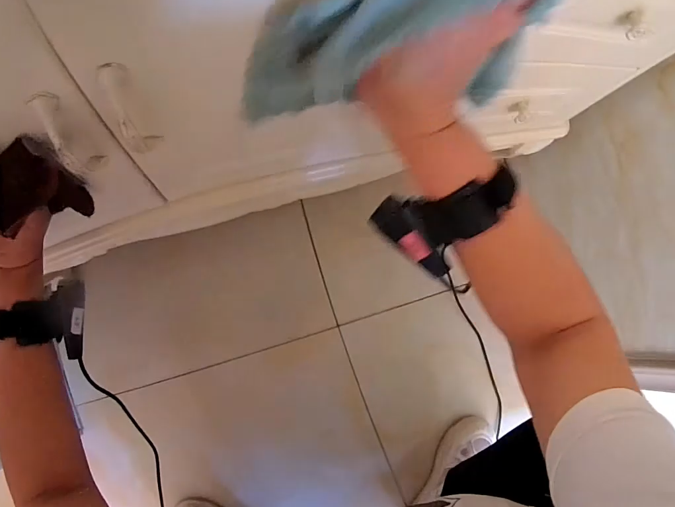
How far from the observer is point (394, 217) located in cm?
28.5

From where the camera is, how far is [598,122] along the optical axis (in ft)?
1.70

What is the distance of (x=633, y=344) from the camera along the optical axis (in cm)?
53.7

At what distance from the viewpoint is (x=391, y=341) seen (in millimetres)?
692

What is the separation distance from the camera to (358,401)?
0.67 m

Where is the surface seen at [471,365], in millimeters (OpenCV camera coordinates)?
(239, 205, 689)

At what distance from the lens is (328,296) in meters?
0.69

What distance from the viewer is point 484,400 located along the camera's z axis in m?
0.67

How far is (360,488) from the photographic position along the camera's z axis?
2.003 ft

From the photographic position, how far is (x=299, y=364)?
672mm

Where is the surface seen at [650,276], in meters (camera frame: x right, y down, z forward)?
(0.476, 0.033, 0.489)

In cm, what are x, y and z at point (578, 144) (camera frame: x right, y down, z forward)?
(39.2, -19.0, 57.3)
